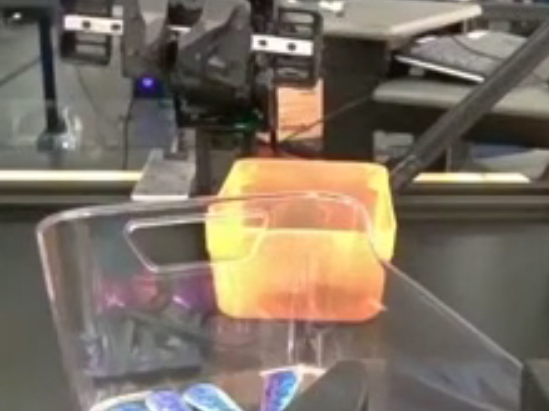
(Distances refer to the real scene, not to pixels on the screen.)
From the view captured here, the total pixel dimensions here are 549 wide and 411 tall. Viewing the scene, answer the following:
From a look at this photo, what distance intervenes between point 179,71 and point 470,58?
0.730m

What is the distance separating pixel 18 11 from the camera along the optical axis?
11.838ft

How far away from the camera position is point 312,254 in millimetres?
537

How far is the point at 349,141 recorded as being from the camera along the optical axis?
1.191 m

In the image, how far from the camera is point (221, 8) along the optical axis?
564 millimetres

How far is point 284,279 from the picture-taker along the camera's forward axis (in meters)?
0.547

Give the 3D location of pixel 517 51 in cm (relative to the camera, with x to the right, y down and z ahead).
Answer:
(23.0, -14.5, 75.2)

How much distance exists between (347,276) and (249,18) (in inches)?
7.57

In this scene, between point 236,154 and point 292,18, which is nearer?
point 292,18

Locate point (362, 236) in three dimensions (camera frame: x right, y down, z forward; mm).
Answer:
(59, 21, 531)

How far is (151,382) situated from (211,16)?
24.8 cm

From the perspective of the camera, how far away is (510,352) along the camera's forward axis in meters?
0.519

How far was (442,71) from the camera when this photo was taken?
1.171m

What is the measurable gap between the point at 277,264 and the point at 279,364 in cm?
7.2

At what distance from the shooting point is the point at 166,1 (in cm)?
57.4

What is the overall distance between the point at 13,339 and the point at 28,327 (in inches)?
0.69

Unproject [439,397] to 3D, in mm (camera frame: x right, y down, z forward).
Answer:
(97, 112, 462)

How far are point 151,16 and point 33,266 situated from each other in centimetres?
21.9

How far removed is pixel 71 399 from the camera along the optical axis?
46.2cm
